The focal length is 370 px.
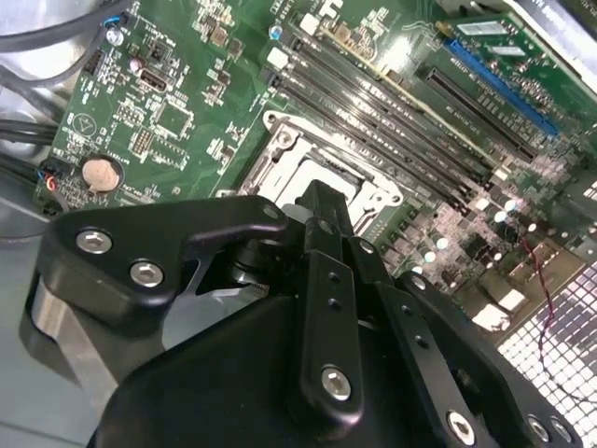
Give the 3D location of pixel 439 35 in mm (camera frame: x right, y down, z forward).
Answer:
(78, -101, 199)

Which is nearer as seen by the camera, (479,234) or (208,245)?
(208,245)

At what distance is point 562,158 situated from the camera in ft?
0.783

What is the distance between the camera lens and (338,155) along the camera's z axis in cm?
22.2

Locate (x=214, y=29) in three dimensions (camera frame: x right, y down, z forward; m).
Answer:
(-0.043, -0.099, 0.189)

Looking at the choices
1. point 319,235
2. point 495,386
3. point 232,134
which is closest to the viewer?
point 495,386

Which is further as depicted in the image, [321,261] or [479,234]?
[479,234]

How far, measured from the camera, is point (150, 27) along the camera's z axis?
187mm

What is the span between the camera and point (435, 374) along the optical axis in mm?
74

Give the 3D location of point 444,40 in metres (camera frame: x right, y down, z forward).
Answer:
(0.080, -0.099, 0.199)

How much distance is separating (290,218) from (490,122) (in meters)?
0.156

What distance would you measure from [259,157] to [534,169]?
0.179 m

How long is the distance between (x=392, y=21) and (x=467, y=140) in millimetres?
85

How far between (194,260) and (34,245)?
16.2 centimetres

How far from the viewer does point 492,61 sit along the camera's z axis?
0.181m

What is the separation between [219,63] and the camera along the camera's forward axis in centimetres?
19.7

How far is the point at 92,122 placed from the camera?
20.5 cm

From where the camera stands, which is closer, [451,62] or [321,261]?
[321,261]

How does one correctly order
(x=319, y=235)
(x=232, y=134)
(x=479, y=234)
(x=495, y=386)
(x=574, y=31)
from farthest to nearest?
(x=479, y=234)
(x=232, y=134)
(x=574, y=31)
(x=319, y=235)
(x=495, y=386)

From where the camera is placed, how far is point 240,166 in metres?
0.223

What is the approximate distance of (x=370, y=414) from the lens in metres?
0.067

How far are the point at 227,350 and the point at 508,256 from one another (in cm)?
25.9

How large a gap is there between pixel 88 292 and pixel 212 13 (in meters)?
0.169
